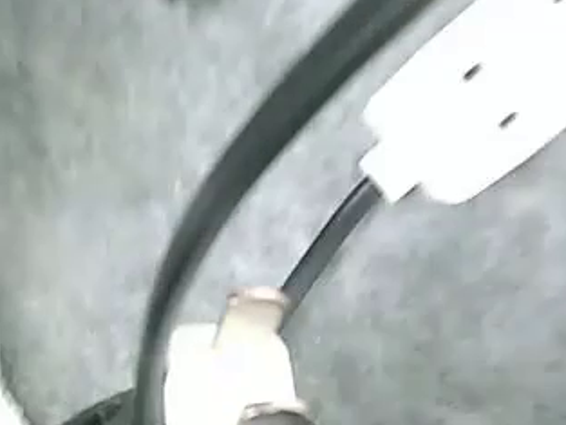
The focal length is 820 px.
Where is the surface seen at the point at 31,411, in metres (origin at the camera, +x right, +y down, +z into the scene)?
(-0.059, 0.047, 0.188)

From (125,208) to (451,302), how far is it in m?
0.081

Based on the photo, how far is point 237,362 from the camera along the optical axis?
0.109m

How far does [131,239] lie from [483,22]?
0.095m

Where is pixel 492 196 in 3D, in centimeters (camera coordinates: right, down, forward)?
(5.0, -0.4, 20.1)

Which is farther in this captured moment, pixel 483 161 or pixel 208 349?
pixel 483 161

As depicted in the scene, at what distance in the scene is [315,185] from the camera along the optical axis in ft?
0.636

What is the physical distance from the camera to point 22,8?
0.178 metres

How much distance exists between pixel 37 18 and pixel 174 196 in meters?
0.048

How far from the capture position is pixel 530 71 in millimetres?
199

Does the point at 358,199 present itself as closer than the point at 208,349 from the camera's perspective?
No

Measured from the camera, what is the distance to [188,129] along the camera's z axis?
0.187 m

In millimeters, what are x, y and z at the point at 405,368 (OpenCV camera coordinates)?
(30, 38, 202)

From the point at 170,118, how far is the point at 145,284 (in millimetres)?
39

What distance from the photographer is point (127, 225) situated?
0.614ft

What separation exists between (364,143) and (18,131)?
0.079m

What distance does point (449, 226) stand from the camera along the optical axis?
20.0 centimetres

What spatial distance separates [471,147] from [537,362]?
0.056 m

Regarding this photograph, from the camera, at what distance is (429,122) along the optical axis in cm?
19.6

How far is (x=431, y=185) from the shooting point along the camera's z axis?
19.8cm

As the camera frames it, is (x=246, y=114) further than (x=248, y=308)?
Yes
